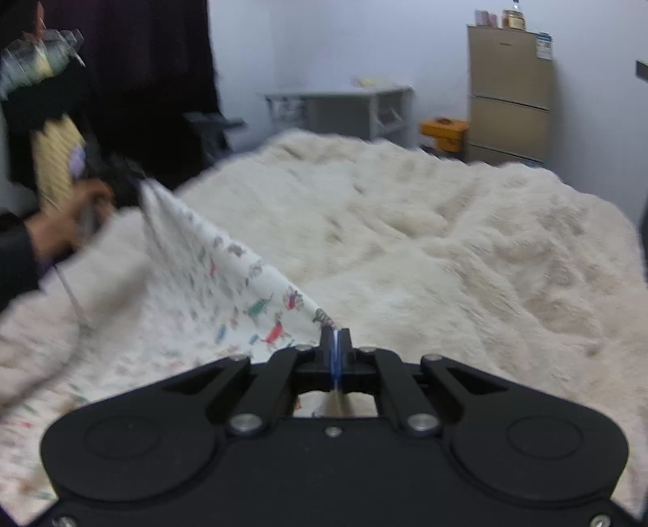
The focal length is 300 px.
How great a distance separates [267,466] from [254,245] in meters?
0.585

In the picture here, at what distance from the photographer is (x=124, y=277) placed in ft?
1.914

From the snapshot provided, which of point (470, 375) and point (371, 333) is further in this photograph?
point (371, 333)

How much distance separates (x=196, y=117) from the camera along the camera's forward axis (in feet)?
4.668

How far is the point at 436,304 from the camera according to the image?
295 mm

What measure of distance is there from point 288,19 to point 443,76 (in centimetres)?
146.2

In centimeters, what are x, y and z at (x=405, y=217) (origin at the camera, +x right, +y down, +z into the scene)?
(15.0, -10.2, 62.8)

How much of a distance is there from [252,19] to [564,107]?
8.129 feet

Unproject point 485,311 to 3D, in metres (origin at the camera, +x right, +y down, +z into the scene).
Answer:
(0.165, 0.051, 0.300)

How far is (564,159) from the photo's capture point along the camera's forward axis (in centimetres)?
129.5

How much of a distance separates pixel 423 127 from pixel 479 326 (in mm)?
1447

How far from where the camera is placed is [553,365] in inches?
9.85

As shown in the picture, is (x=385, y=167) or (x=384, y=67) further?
(x=384, y=67)

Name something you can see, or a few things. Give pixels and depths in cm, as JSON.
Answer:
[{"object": "orange box", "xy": [443, 129], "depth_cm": 136.9}, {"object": "cream blanket", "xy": [445, 251], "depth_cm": 37.3}, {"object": "tan fridge", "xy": [508, 93], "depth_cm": 101.1}, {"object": "grey desk", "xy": [344, 105], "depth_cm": 184.3}, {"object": "dark curtain", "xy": [154, 61], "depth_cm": 139.2}]

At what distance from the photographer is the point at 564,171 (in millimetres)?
1327

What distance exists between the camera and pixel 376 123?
5.191 feet

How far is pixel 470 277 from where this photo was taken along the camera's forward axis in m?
0.331
